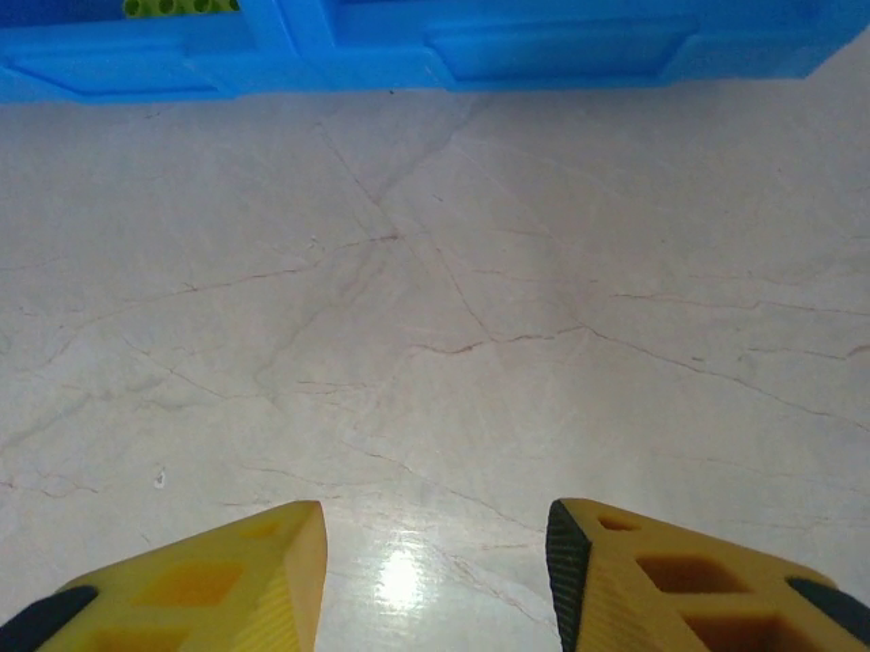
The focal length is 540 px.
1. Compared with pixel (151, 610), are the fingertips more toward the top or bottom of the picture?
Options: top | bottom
top
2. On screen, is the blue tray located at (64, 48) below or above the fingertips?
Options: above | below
above
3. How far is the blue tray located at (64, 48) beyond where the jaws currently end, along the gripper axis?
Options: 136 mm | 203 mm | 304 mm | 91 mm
136 mm
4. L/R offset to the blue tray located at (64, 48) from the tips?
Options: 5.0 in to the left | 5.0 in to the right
5.0 in to the left
